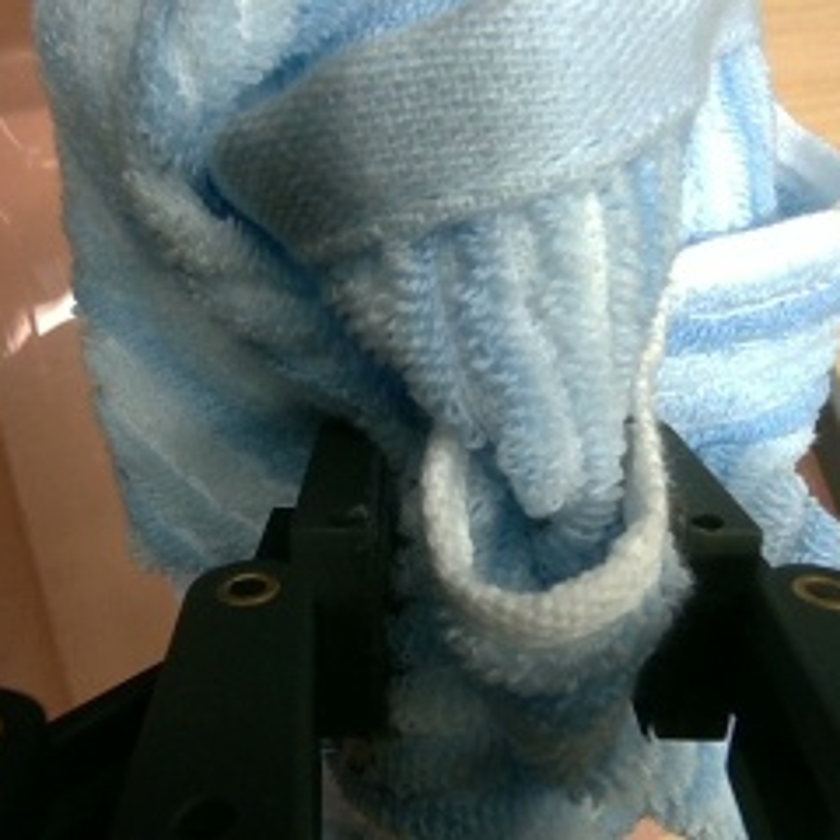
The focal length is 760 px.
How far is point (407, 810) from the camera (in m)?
0.086
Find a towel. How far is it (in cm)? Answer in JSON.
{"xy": [505, 299], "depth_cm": 7.5}
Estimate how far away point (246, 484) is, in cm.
11.0
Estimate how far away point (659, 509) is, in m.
0.077
